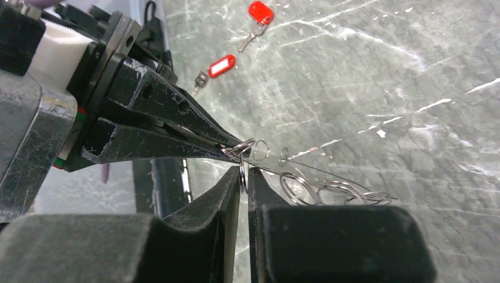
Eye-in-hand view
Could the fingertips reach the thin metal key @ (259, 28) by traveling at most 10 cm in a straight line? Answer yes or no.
No
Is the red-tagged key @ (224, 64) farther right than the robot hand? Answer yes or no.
No
